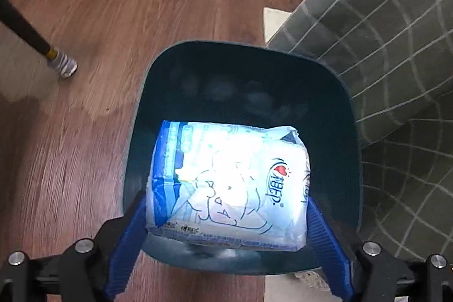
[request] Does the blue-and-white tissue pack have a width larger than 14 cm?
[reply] No.
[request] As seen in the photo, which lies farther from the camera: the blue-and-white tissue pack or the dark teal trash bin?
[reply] The dark teal trash bin.
